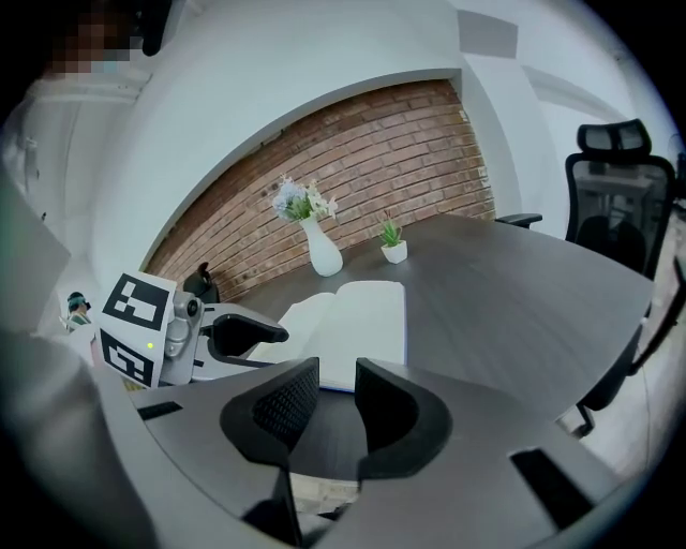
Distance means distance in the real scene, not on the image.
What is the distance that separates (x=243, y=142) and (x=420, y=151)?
0.823 metres

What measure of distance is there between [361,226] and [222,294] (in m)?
1.078

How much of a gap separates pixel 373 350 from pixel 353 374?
40mm

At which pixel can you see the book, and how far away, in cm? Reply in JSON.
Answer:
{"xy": [358, 322], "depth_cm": 24.8}

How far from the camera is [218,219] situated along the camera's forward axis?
82.7 cm

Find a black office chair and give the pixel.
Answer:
[623,205]

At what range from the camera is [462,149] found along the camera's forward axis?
56.2 centimetres

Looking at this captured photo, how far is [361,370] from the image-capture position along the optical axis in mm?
96

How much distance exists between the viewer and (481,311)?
0.171 metres

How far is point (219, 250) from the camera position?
2.986 feet

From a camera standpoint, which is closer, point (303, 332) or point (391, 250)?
point (303, 332)

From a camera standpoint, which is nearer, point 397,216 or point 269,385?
point 269,385

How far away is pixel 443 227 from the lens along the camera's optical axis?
1.671ft

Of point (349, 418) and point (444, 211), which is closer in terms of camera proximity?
point (349, 418)

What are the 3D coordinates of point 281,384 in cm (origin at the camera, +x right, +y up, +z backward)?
(-2.7, -4.9, -6.7)

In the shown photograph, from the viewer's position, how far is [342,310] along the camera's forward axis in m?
0.294

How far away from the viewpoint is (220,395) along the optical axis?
4.7 cm

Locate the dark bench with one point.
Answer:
(515, 300)

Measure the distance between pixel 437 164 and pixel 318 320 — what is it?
2.890ft

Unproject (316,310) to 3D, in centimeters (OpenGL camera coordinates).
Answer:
(-4.7, -6.5, -34.0)
